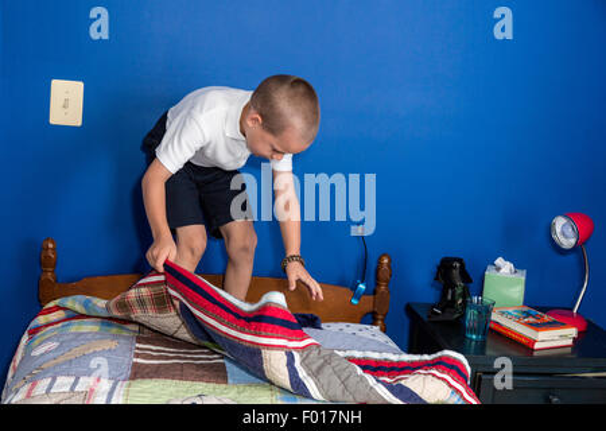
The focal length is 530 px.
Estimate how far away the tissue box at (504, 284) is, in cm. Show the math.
Opposite edges: (482, 286), (525, 286)
Physical size ≈ 16.8 cm
Apparent size = 525 − 482 = 43 px
Depth = focal length × physical size ÷ apparent size = 530 × 16.8 ÷ 43 = 207.1 cm
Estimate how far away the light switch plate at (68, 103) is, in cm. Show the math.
Opposite edges: (66, 80), (66, 126)
Physical size ≈ 16.3 cm
Apparent size = 126 − 80 = 46 px
Depth = focal length × physical size ÷ apparent size = 530 × 16.3 ÷ 46 = 187.8 cm
